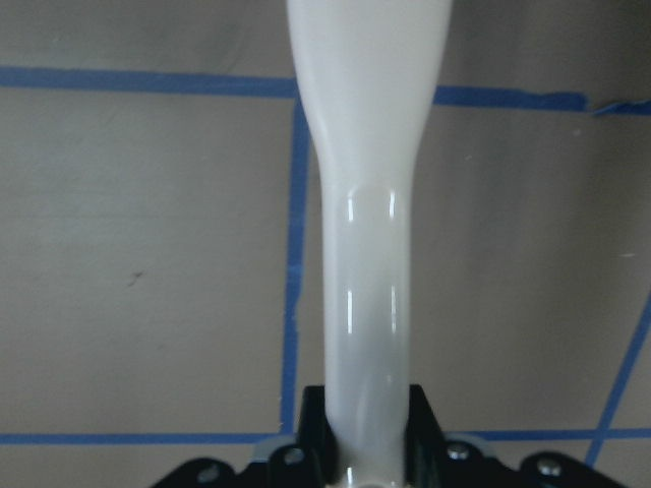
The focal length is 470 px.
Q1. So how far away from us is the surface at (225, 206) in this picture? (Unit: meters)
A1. Depth: 0.268 meters.

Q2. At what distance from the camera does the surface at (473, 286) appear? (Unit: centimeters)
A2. About 29.9 centimeters from the camera.

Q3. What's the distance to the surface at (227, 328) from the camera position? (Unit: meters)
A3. Maybe 0.301 meters.

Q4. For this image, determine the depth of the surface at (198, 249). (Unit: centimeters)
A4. Its depth is about 27.7 centimeters.

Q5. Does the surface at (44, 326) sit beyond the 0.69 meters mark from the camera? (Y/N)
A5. N

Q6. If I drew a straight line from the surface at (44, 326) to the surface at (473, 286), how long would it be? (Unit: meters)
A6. Looks like 0.270 meters.

